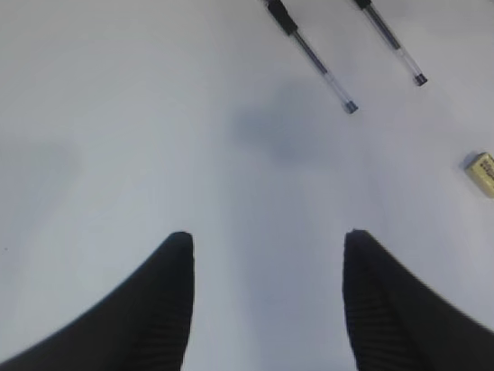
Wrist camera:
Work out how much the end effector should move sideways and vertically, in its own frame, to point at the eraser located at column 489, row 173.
Aligning the claw with the eraser located at column 489, row 173 in gripper coordinates takes 18.3 cm right and 8.0 cm down.
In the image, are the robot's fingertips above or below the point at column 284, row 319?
The robot's fingertips appear above the point at column 284, row 319 in the image.
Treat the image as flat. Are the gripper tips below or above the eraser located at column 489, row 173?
The gripper tips appear below the eraser located at column 489, row 173 in the image.
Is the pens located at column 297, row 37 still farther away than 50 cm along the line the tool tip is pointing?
no
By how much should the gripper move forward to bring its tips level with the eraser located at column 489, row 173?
23.4 cm ahead.
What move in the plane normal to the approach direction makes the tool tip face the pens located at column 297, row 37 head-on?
2.6 cm right and 2.5 cm up to line up with the pens located at column 297, row 37.
